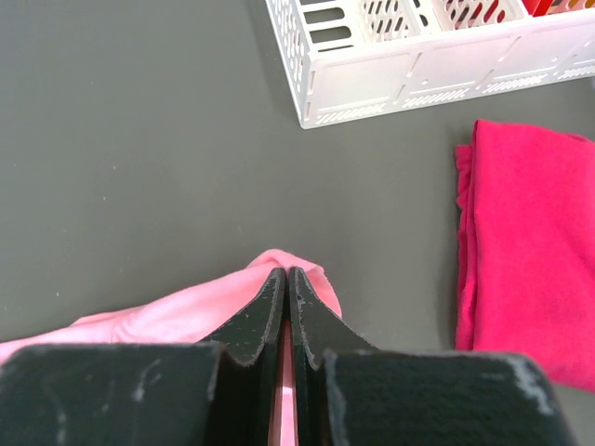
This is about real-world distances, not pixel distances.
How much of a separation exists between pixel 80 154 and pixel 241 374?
324mm

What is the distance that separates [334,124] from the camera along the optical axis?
324 mm

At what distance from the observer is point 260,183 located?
0.304 m

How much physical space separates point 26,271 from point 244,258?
0.540ft

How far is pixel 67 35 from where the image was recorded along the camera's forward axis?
1.095 feet

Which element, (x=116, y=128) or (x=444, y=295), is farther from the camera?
(x=116, y=128)

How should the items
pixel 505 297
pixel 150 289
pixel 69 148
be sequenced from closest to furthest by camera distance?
1. pixel 505 297
2. pixel 150 289
3. pixel 69 148

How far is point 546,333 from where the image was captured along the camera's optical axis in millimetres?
247

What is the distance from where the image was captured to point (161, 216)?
0.957ft

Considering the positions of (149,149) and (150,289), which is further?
(149,149)

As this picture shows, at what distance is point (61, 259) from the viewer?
0.277 m

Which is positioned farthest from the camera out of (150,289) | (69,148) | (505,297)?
(69,148)

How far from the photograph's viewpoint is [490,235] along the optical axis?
27.1 cm

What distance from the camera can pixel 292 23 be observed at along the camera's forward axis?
0.903 feet

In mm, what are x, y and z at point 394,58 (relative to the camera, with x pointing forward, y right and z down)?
(258, 69, -120)

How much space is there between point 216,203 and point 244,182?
1.15 inches

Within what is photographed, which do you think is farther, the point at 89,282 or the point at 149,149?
the point at 149,149

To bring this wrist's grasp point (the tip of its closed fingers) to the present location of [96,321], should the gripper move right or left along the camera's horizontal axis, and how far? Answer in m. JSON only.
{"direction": "left", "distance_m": 0.141}

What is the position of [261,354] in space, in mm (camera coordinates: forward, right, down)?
(67, -7, 24)

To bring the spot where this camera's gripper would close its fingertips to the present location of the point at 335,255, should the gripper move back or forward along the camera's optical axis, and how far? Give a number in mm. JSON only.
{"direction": "forward", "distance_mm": 142}

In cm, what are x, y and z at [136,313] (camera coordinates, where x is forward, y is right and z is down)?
(25.8, -11.5, 6.2)

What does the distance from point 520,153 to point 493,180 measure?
3.5cm

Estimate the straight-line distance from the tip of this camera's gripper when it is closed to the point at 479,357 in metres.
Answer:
0.118

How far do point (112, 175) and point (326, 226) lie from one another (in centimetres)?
18.1

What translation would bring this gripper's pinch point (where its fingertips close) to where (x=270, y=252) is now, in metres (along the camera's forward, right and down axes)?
(0.128, -0.017, 0.000)

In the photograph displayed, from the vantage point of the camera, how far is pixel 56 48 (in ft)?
1.080

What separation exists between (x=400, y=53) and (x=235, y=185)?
0.521 ft
